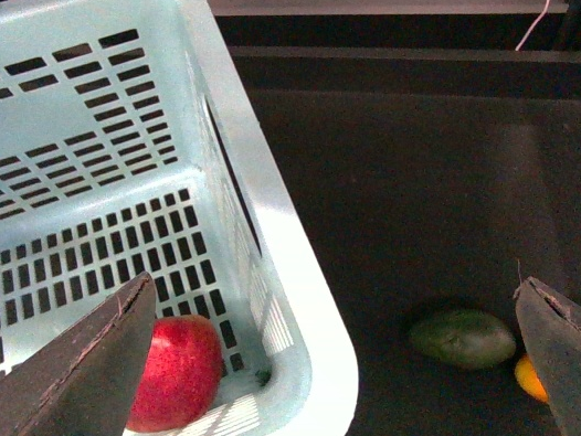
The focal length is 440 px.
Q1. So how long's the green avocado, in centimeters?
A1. 9.9 centimetres

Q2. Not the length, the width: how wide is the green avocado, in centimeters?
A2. 5.8 centimetres

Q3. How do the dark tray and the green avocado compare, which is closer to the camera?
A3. The green avocado

